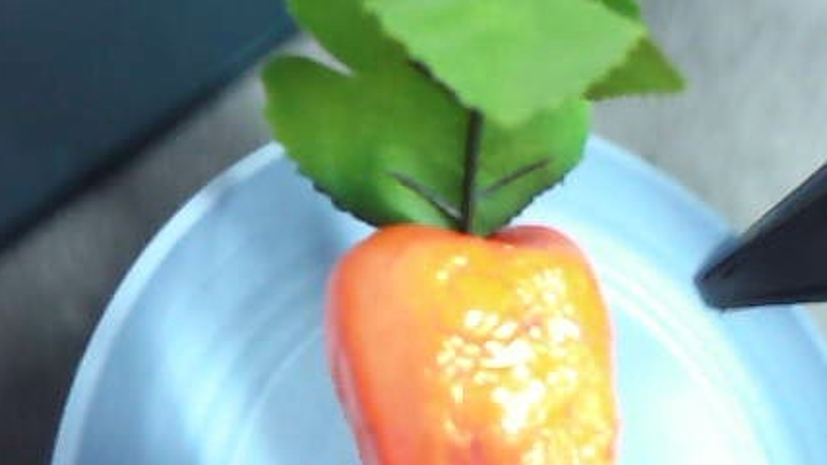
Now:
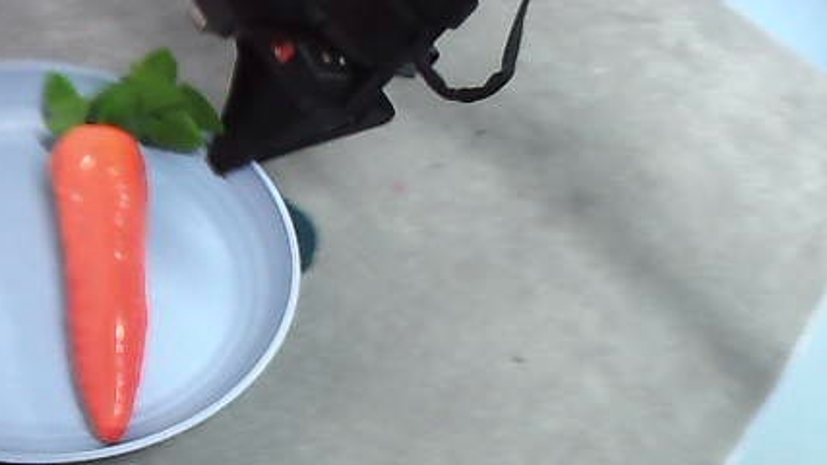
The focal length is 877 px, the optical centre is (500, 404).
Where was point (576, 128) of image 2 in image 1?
out of view
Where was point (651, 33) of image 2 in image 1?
out of view
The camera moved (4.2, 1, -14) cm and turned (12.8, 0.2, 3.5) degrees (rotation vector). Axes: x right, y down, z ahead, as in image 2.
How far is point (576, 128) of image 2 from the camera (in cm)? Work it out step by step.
In image 1: out of view, so can't triangulate
Estimated depth: about 63.6 cm
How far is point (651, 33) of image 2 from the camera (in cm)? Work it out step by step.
In image 1: out of view, so can't triangulate
Estimated depth: about 75.4 cm
